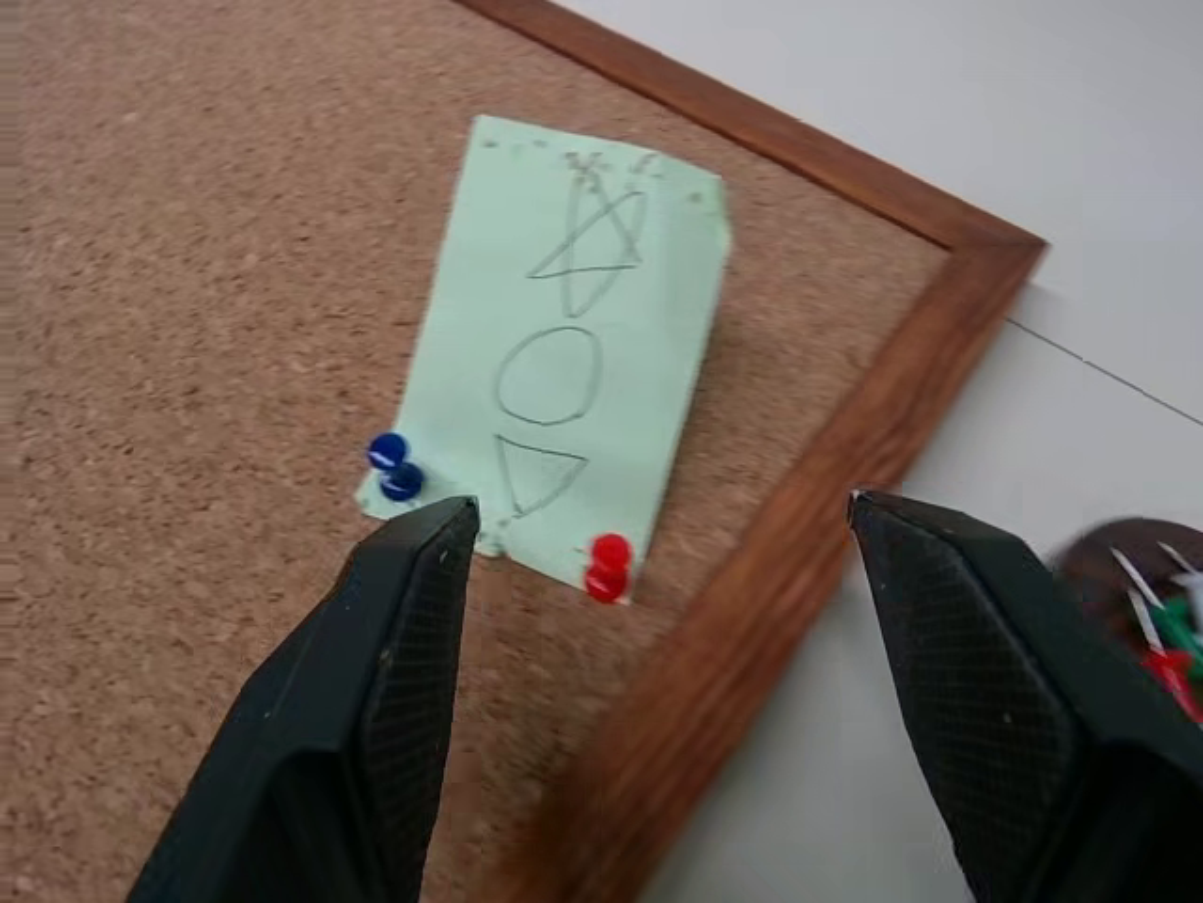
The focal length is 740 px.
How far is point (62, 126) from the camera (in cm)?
17.4
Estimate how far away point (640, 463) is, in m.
0.133
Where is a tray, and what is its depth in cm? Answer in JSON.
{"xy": [1147, 602], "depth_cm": 12.6}
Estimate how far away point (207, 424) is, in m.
0.133
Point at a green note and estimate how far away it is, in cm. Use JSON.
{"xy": [566, 396], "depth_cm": 13.4}
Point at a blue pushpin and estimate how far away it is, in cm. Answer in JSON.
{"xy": [391, 465], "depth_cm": 11.9}
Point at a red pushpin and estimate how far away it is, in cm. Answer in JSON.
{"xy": [606, 567], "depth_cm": 11.2}
